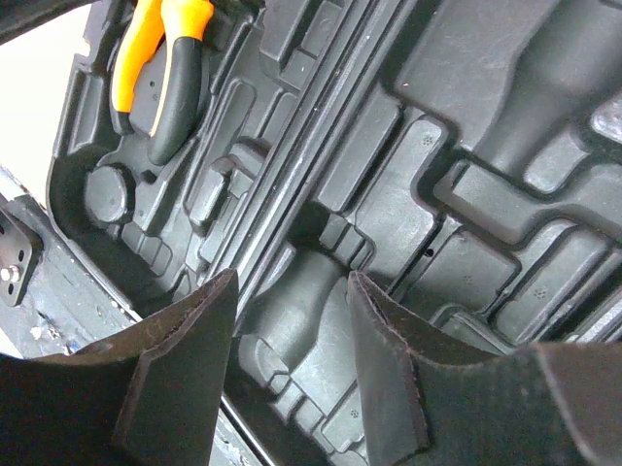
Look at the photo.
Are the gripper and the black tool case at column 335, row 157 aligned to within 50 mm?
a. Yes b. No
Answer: a
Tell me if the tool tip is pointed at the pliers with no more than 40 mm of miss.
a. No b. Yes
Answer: a
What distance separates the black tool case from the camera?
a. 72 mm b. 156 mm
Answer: b
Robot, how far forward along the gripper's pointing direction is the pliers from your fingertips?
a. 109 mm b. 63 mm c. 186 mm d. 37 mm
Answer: a
